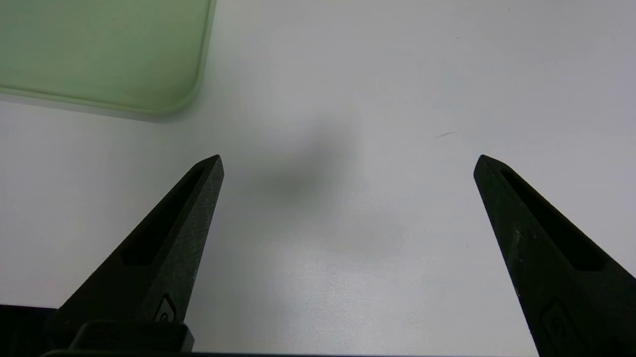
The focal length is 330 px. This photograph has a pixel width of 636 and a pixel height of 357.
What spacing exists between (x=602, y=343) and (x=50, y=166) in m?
0.297

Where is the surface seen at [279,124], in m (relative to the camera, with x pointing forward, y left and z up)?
(0.253, 0.029, 0.041)

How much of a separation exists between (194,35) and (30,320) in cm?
22.8

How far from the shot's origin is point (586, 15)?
297 millimetres

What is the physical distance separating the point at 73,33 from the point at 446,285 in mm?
338

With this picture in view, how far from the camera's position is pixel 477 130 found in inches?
10.70

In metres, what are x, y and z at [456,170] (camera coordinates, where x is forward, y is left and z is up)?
(0.266, -0.112, 0.006)

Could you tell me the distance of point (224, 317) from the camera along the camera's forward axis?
9.22 inches

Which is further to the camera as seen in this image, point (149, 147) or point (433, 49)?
point (433, 49)

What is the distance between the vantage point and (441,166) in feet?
0.869

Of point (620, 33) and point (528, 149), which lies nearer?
point (528, 149)

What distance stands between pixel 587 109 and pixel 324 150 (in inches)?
9.33

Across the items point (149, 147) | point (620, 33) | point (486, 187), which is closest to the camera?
point (486, 187)

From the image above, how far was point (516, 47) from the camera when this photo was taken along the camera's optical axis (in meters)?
0.284

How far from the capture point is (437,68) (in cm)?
27.3

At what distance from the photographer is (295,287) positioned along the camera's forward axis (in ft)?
0.794

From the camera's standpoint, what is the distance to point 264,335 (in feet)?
0.775

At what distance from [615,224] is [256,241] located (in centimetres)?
30.2

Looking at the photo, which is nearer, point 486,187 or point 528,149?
point 486,187

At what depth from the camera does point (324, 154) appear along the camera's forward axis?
254mm

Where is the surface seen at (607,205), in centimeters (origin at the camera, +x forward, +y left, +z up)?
(27.9, -24.8, -2.3)

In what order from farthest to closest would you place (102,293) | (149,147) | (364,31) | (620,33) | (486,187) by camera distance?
1. (620,33)
2. (364,31)
3. (149,147)
4. (486,187)
5. (102,293)

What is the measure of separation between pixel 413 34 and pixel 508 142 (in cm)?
12.0
